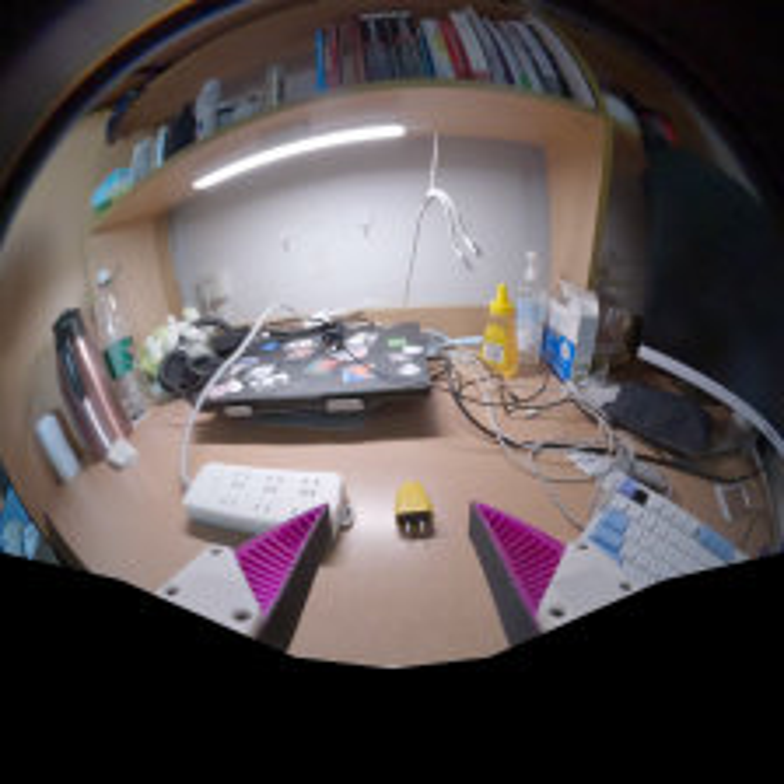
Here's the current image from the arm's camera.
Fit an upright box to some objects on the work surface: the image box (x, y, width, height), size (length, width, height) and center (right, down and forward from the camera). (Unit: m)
- yellow plug adapter: [396, 483, 38, 53], [0.040, 0.033, 0.027], [0.021, 0.107, 0.271] m

